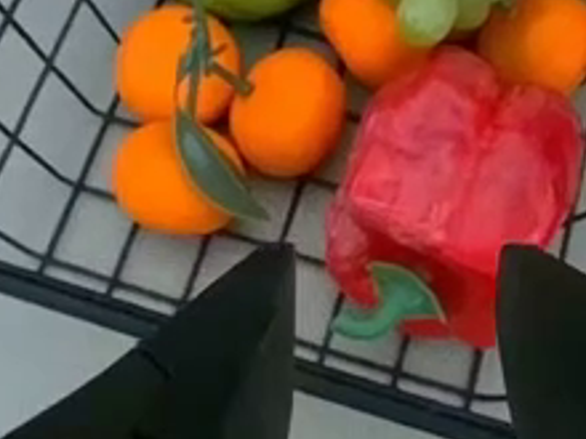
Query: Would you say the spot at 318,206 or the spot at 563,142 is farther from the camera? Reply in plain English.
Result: The spot at 318,206 lies farther out.
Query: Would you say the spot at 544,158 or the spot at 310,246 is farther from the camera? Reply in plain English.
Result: The spot at 310,246 lies farther out.
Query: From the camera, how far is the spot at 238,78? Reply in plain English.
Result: The spot at 238,78 sits about 0.297 m away.
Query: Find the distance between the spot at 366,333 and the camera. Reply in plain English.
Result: The camera is 0.293 m from the spot at 366,333.
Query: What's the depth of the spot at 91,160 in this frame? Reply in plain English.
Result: I'd say 0.326 m.
